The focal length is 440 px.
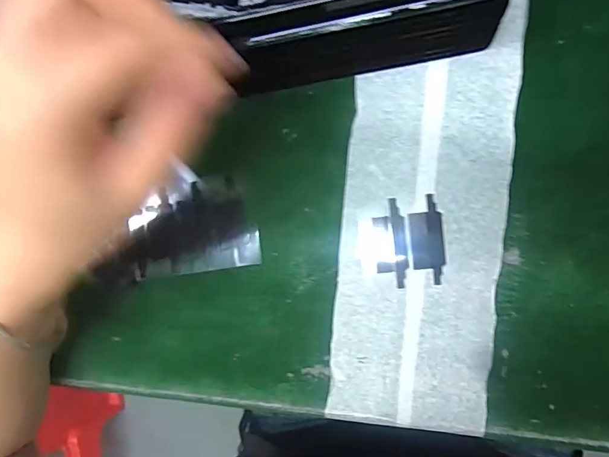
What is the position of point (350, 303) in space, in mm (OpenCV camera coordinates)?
(27, 45, 255)

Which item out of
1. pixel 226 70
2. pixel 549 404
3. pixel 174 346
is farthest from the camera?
pixel 174 346

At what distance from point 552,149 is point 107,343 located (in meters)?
0.289

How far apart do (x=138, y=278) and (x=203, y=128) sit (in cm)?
14.8

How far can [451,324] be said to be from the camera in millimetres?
242

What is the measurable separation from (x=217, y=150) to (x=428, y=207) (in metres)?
0.129

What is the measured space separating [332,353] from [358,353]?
15mm

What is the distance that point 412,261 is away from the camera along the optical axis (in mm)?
248

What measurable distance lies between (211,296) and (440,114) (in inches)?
6.76

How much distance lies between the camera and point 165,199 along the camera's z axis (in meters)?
0.279

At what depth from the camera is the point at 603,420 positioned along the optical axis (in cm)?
22.1

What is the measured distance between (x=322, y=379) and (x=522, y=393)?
0.116 meters

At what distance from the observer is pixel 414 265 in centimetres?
24.8

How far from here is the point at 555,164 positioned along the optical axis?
0.231 m

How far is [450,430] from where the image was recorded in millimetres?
240

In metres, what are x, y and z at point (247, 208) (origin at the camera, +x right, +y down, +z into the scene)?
(-0.033, -0.011, 0.272)

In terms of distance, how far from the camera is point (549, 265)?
0.757 feet

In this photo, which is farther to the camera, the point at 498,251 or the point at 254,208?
the point at 254,208

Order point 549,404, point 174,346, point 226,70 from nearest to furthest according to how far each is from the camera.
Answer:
1. point 226,70
2. point 549,404
3. point 174,346

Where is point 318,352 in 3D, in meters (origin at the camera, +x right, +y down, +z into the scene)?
(0.009, 0.074, 0.259)

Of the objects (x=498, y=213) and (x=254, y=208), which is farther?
(x=254, y=208)

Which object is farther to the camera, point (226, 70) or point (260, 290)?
point (260, 290)

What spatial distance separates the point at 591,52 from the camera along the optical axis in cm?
22.7
